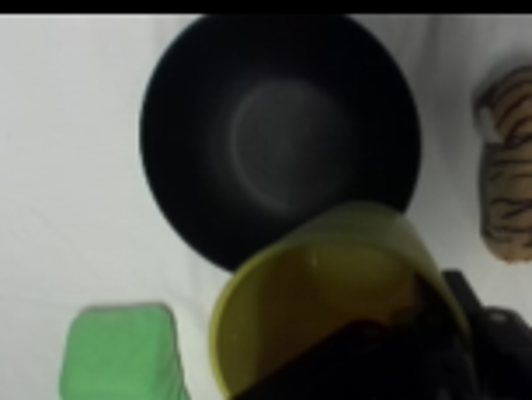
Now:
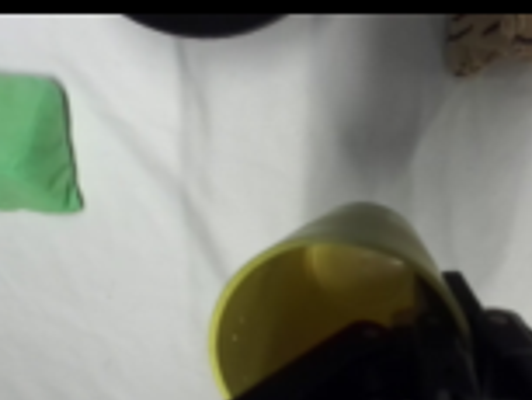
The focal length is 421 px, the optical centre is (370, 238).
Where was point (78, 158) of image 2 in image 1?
[183, 362]
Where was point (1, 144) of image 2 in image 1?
[132, 374]
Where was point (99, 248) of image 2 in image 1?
out of view
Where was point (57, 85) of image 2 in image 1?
[166, 309]
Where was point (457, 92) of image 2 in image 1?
[497, 265]
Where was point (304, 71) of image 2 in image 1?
hidden
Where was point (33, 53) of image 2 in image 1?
[145, 287]
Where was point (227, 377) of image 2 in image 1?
on the gripper
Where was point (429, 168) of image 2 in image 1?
hidden
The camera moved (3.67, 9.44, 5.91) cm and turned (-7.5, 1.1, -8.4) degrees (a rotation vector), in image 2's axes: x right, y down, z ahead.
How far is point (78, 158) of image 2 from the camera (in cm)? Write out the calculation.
Same point in image 1: (183, 362)
Lens distortion: small
Without the rotation = (183, 362) rotated by (7.5, -1.1, 8.4) degrees = (166, 277)
Disparity in y = 277 - 158 = 119 px
Pixels from centre = 277 - 238 = 39 px
Depth = (focal length * move down - pixels from centre * move ahead) / disparity = (421 * 9.44 - 39 * 5.91) / 119 = (3974.24 - 230.49) / 119 = 3743.75 / 119 = 31.5 cm
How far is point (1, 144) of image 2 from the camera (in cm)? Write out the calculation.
Same point in image 1: (132, 374)
Lens distortion: small
Without the rotation = (132, 374) rotated by (7.5, -1.1, 8.4) degrees = (115, 281)
Disparity in y = 281 - 144 = 137 px
Pixels from centre = 281 - 238 = 43 px
Depth = (focal length * move down - pixels from centre * move ahead) / disparity = (421 * 9.44 - 43 * 5.91) / 137 = (3974.24 - 254.13) / 137 = 3720.11 / 137 = 27.2 cm
